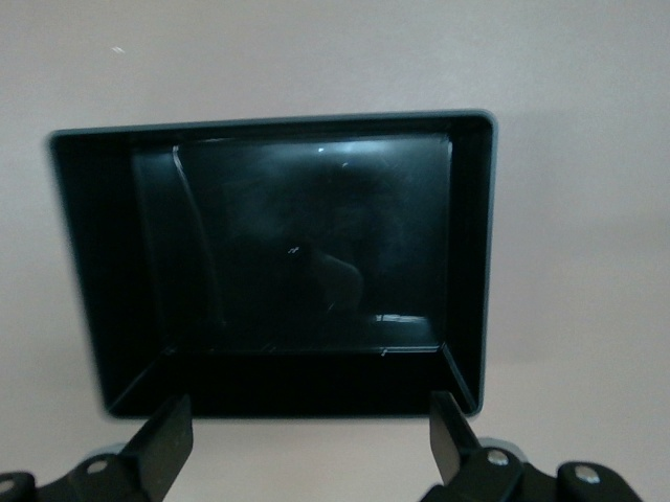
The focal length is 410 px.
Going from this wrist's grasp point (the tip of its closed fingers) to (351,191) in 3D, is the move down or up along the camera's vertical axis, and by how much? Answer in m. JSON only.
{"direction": "up", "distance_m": 0.118}

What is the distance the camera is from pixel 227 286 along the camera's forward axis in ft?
1.377

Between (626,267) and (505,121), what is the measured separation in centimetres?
18.8

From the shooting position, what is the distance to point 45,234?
1.359ft

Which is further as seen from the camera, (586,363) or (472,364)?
(586,363)

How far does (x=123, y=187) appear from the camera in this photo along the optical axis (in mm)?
379

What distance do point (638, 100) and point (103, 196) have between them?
1.570ft

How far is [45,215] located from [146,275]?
0.118 metres

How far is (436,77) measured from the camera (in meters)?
0.358

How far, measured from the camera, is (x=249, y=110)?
37.3cm

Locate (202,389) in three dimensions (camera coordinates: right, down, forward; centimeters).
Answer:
(-13.0, 13.2, 38.8)

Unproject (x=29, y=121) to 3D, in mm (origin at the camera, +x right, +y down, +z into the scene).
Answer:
(-295, -126, 385)

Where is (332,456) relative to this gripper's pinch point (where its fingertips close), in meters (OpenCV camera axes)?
(0.005, 0.175, 0.300)

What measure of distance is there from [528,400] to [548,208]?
20.7 centimetres

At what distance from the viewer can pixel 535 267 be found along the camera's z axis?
15.61 inches

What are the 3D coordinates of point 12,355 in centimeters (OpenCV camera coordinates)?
(-36.6, 11.5, 45.2)

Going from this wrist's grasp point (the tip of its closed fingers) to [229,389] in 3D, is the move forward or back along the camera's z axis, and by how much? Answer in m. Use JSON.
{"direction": "forward", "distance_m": 0.222}

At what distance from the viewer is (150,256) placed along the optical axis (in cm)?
41.5

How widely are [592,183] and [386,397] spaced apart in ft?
0.901

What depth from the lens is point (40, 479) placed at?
0.486 m

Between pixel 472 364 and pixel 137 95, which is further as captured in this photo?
pixel 137 95

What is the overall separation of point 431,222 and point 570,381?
0.229m

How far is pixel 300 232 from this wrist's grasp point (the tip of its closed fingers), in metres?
0.251

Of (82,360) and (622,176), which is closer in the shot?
(622,176)

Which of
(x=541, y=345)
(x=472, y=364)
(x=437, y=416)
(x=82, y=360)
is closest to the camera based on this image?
(x=437, y=416)

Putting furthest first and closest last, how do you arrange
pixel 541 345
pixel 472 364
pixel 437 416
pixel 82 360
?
1. pixel 82 360
2. pixel 541 345
3. pixel 472 364
4. pixel 437 416

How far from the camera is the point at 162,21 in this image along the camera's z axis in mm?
358
